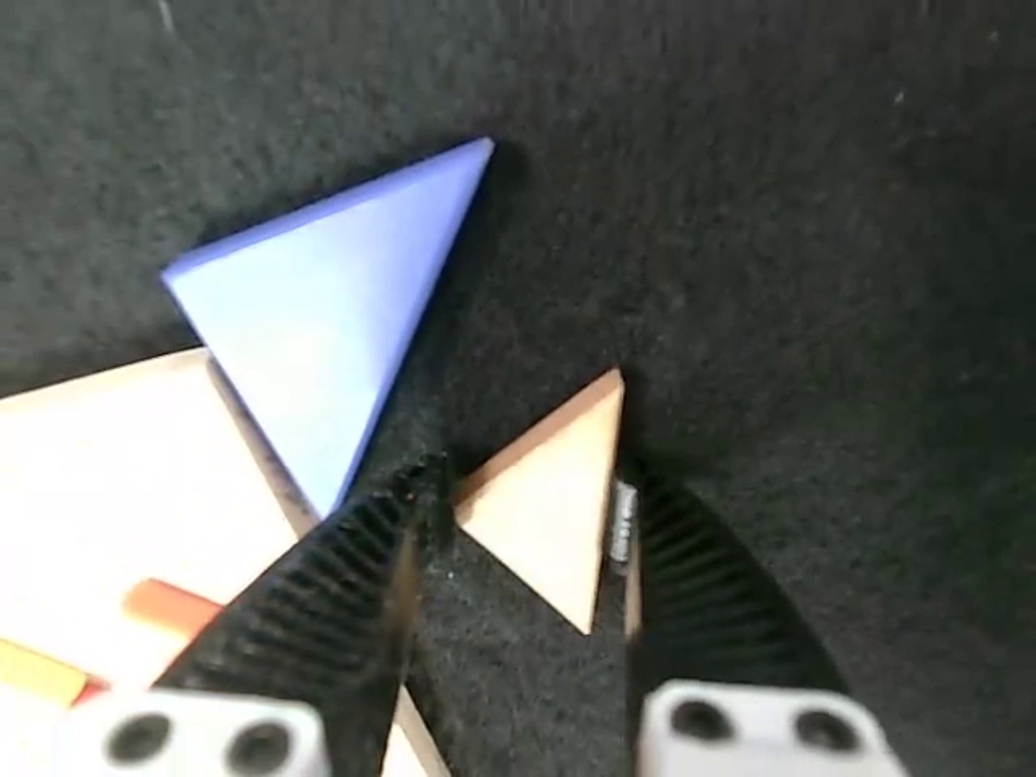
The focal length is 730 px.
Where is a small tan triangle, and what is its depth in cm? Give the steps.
Position in the image: (551, 510)
Edge pixels: (461, 484), (609, 502)
Size in the image = √((609 - 461)² + (502 - 484)²) = 149 px
Real size ≈ 2.5 cm
Distance from the camera = focal length × real size / size in the image = 730 × 2.5 / 149 = 12.2 cm
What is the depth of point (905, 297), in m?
0.11
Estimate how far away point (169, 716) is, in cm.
7.5
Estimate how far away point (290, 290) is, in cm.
10.1
